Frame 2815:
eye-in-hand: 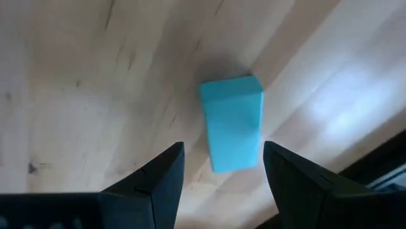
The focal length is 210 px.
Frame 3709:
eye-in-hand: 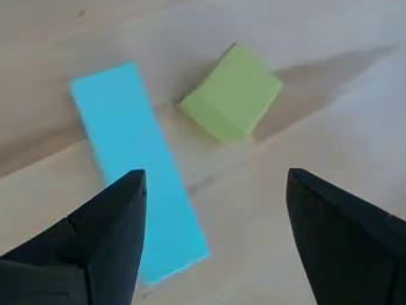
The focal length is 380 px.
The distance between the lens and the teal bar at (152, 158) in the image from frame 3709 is 157 millimetres.
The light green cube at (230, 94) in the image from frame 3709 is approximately 29 millimetres in width.
